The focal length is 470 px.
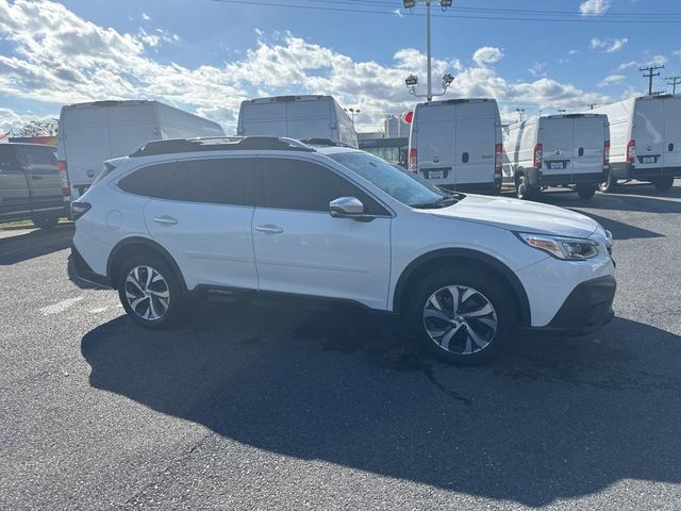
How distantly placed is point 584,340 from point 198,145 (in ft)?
12.9

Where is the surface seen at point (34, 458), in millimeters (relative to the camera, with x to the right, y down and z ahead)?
(-1783, 1181, 2756)

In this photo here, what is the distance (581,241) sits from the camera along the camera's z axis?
3443mm

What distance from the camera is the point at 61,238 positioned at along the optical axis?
11.0 m

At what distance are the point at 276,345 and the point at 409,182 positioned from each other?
196 cm

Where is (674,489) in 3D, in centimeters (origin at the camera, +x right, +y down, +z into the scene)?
(162, 114, 230)

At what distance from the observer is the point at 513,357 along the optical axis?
3.79 metres

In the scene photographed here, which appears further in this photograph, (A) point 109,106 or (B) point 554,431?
(A) point 109,106

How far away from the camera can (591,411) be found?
301 centimetres

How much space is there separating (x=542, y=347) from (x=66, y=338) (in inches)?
174

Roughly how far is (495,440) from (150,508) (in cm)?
190

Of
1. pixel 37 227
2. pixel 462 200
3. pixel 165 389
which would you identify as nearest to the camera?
pixel 165 389

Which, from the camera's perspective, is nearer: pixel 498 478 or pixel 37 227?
pixel 498 478

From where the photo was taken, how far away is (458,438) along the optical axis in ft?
9.19

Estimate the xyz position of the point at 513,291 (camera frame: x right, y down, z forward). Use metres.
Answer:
(1.28, 0.26, 3.50)

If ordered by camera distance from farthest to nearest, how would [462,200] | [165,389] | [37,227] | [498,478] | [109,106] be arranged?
[37,227], [109,106], [462,200], [165,389], [498,478]

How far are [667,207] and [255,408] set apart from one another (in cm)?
1283

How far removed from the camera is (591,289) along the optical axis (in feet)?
11.0

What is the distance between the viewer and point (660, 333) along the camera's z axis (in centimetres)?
412

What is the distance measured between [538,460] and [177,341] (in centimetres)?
320

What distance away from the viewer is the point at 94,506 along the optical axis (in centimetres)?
235

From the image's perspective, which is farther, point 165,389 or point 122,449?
point 165,389

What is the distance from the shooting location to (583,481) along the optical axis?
240 cm
